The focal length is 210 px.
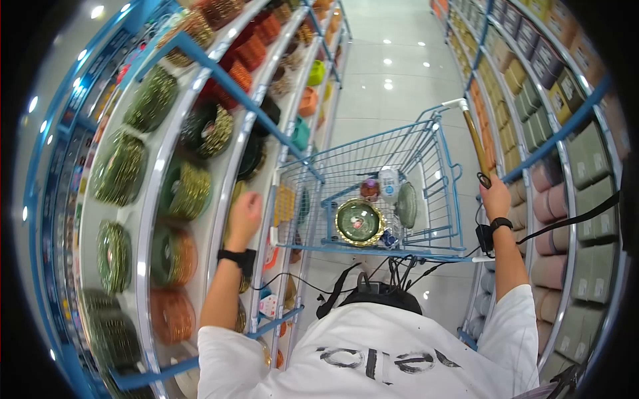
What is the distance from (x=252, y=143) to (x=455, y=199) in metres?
0.843

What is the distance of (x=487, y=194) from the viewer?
0.413m

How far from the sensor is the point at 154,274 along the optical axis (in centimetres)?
51.3

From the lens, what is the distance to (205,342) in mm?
264

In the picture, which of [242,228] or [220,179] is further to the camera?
[220,179]

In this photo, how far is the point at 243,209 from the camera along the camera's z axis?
45.8 centimetres

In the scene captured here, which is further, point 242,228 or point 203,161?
point 203,161

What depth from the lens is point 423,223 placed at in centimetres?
69.5

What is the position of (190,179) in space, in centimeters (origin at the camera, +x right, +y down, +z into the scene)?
(-40.4, -7.5, 51.2)

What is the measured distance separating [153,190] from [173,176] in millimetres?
182

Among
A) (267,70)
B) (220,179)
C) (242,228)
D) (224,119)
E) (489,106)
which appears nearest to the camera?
(242,228)

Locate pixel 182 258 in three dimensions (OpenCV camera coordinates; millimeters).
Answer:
(-445, 168, 503)

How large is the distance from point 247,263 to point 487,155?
1525 mm

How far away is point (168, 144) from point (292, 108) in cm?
75.9

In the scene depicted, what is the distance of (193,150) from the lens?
55.4 centimetres

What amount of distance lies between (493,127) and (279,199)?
1.416m

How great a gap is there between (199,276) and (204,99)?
0.629m

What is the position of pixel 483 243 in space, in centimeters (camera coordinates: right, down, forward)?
(38.5, 9.4, 38.1)

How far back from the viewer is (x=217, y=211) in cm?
62.1

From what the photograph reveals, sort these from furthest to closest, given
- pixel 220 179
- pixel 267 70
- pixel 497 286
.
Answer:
pixel 267 70 → pixel 220 179 → pixel 497 286

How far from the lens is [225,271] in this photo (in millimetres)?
382

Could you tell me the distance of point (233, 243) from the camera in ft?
1.374

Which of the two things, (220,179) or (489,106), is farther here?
(489,106)
